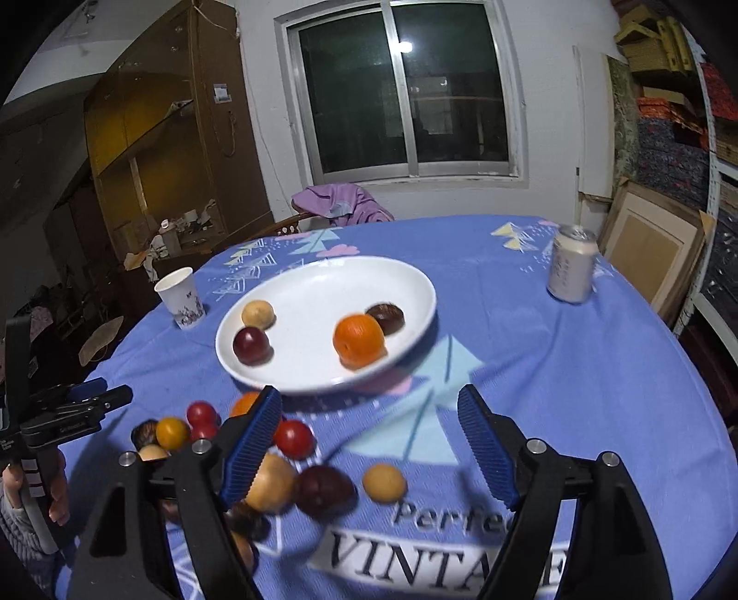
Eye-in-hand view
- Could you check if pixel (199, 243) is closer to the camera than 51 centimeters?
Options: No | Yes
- No
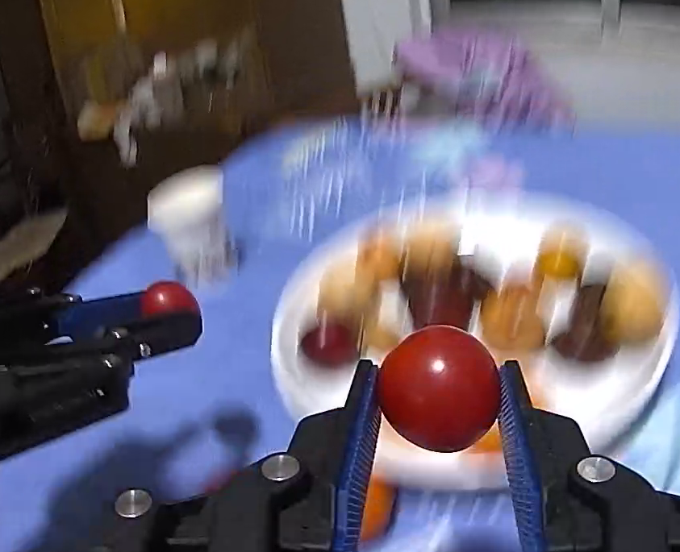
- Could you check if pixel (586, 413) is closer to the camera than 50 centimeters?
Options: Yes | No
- Yes
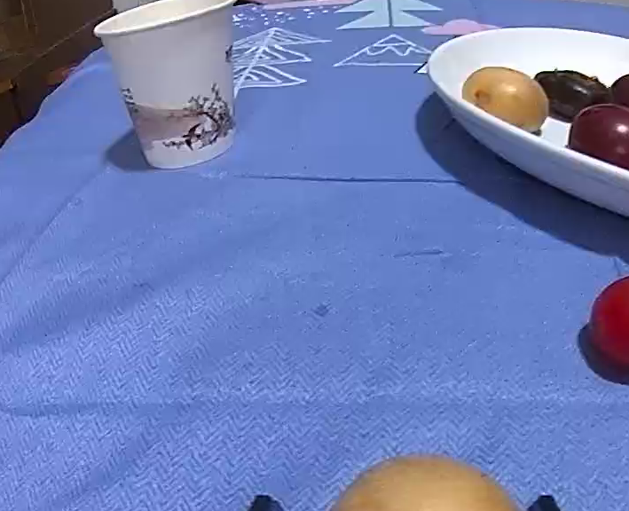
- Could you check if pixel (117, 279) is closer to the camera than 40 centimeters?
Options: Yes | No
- Yes
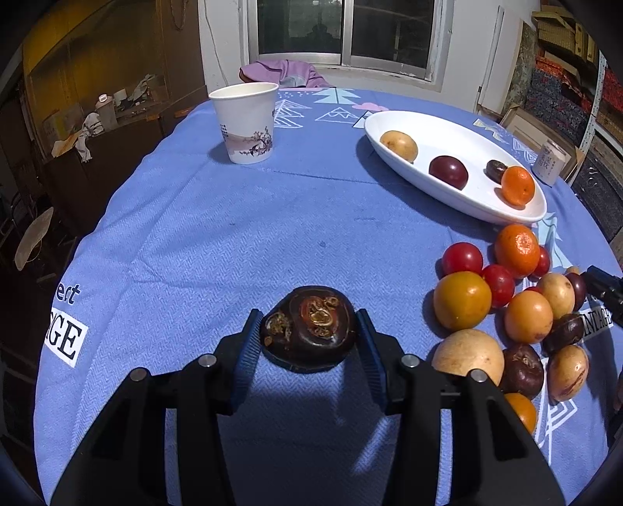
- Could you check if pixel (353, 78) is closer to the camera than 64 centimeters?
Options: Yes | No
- No
